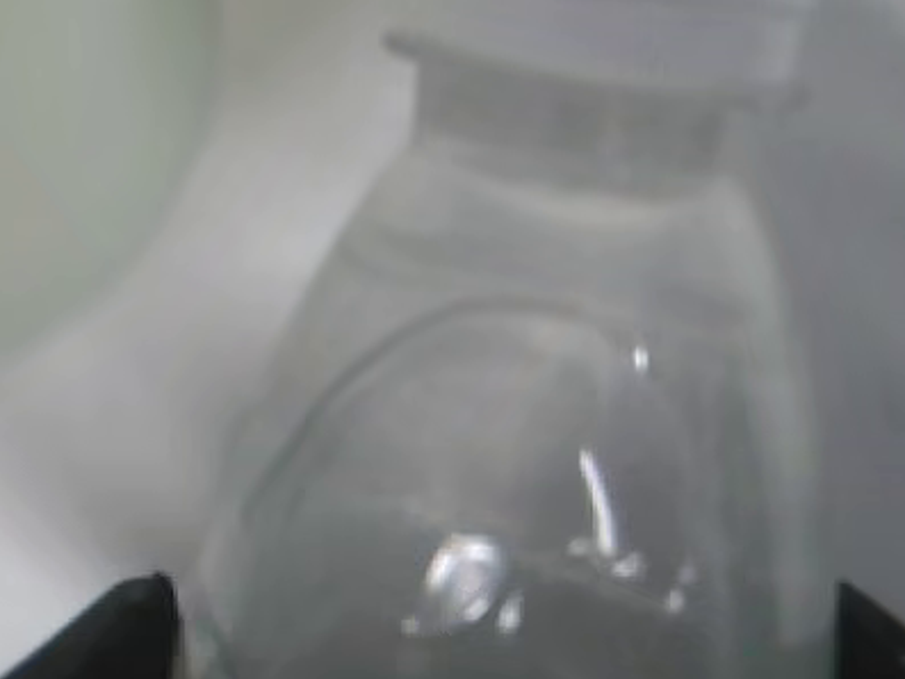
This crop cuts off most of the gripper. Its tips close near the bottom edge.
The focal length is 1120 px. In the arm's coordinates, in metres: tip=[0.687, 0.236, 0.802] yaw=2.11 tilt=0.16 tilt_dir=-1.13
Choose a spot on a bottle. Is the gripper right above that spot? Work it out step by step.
Bottle: pixel (509, 641)
Going straight down, the gripper lands at: (491, 581)
Offset right in the picture ≈ 0.002 m
Offset up in the picture ≈ -0.007 m
Picture right, in the arm's axes = (cos(yaw), sin(yaw)) = (cos(2.11), sin(2.11)) = (-0.513, 0.858)
Picture up, in the arm's axes = (-sin(yaw), cos(yaw)) = (-0.858, -0.513)
Move = offset right × picture right + offset up × picture up = 0.002 × (-0.513, 0.858) + (-0.007) × (-0.858, -0.513) = (0.005, 0.005) m
New position = tip + move = (0.687, 0.236) + (0.005, 0.005) = (0.692, 0.241) m
Length of the move = √(0.005² + 0.005²) = 0.007 m
Lined up (within 0.02 m)? 0.007 < 0.02, so yes
